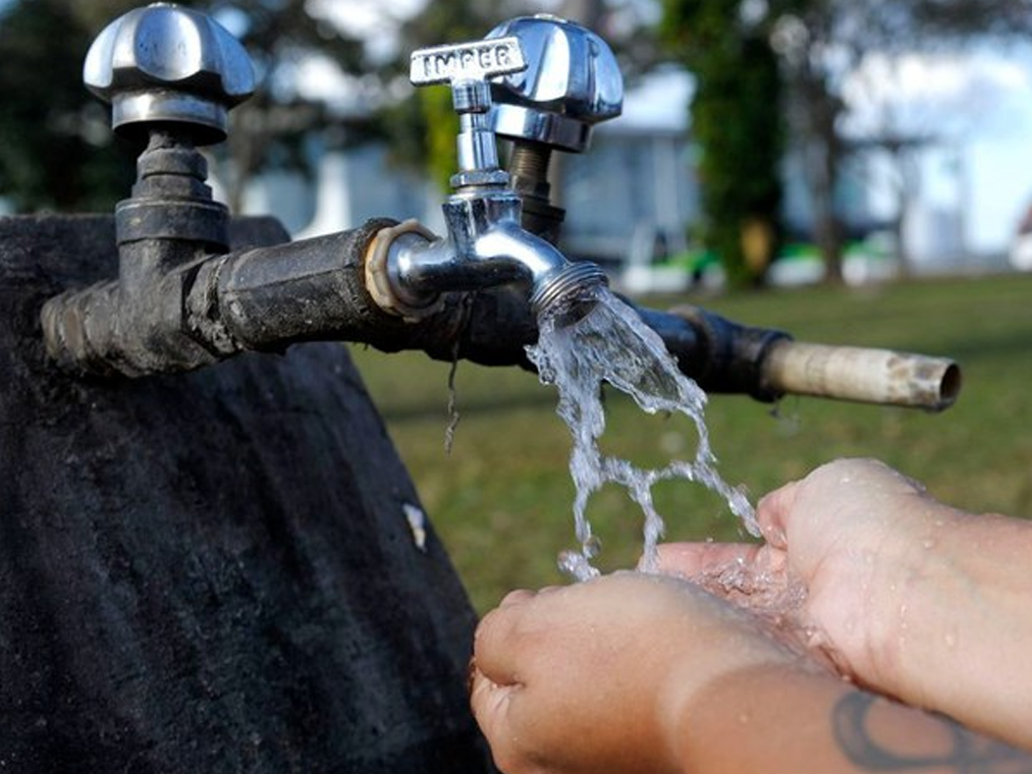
the black metal pipe located at 339,314 grip opening	4.8 cm
range the chrome faucet located at 484,197 to the black metal pipe located at 339,314	8.6 cm
depth at the black metal pipe located at 339,314	102.7 cm
